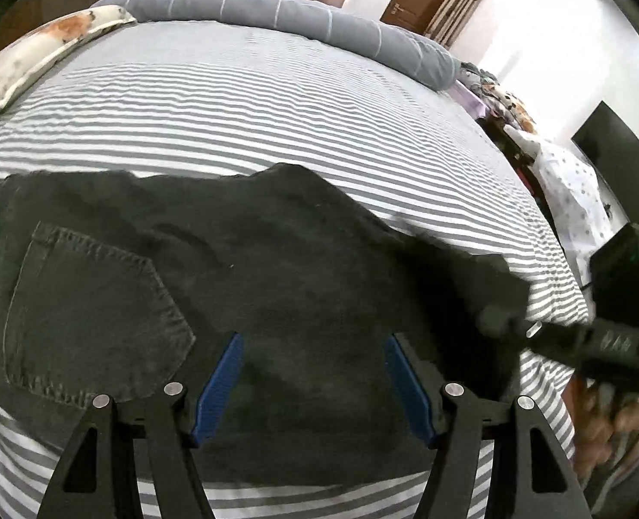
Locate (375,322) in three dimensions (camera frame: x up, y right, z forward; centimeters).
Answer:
(-5.0, 4.5, 20.4)

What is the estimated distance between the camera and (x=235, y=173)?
225mm

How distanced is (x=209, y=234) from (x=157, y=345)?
3.51 inches

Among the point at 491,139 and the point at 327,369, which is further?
the point at 491,139

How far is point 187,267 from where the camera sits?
0.167m

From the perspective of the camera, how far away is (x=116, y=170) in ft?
0.556

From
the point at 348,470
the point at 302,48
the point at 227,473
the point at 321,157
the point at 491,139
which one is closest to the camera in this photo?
the point at 227,473

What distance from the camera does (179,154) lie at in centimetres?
21.1

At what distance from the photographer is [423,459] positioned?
154 millimetres

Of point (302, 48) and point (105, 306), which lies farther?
point (302, 48)

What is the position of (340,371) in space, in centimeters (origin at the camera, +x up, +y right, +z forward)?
(-7.9, 1.5, 17.5)

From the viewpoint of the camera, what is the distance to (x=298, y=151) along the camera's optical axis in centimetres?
27.6

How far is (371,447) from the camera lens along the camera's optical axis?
0.492 feet

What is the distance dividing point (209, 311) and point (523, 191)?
0.974 meters

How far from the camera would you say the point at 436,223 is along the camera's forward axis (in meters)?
0.316

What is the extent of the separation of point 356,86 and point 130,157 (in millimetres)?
481

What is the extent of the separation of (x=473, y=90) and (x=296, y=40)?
2004 millimetres

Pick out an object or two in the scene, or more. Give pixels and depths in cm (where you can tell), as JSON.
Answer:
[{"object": "grey bolster", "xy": [294, 17]}, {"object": "patterned pillow", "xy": [32, 56]}, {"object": "bed", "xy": [248, 116], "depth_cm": 28.0}]
